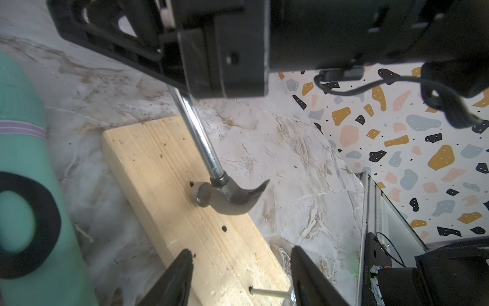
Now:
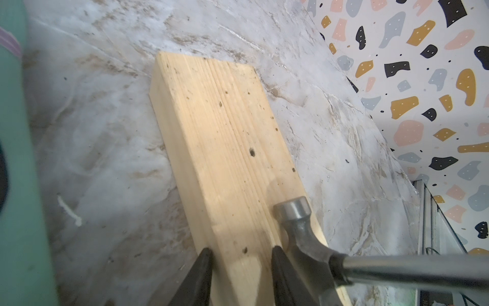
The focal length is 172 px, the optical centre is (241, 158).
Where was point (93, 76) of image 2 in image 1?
[89, 138]
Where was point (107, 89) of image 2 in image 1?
[100, 146]
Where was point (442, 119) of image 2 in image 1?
[369, 122]
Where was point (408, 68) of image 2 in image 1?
[338, 86]
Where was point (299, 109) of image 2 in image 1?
[251, 132]
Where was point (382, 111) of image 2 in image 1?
[327, 120]
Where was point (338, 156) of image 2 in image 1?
[287, 164]
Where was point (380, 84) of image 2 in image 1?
[321, 99]
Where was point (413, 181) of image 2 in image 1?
[360, 173]
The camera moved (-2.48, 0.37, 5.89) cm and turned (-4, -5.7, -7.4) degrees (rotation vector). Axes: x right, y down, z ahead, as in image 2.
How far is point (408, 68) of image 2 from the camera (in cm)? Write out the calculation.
Match in image 1: (338, 86)
Lens distortion: small, but non-square pixels can throw off triangulation
Depth by eye ≈ 36.1 cm
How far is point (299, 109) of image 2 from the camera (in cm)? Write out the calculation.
Match in image 1: (251, 132)
Lens distortion: small
With the camera's turn undone = (251, 132) rotated by (4, 5.7, 7.4) degrees = (273, 122)
Parallax in x = 273 - 299 = -26 px
Pixels from centre = 273 - 241 = 32 px
Depth = (focal length * move right - pixels from centre * move ahead) / parallax = (172 * (-2.48) - 32 * 5.89) / (-26) = (-426.56 - 188.48) / (-26) = -615.04 / (-26) = 23.7 cm
